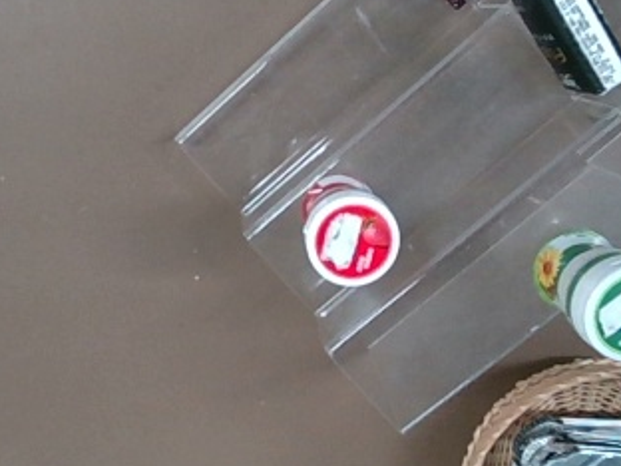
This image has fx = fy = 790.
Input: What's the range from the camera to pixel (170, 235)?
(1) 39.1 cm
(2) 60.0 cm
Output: 2
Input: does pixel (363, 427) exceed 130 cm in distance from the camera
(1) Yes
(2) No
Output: 2
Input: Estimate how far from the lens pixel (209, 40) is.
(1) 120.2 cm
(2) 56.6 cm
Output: 2
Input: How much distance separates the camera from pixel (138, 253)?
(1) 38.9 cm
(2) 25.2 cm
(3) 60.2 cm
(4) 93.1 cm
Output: 3
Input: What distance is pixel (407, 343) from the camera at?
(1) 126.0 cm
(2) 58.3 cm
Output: 2
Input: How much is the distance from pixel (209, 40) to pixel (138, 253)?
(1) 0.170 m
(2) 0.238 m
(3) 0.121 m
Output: 1
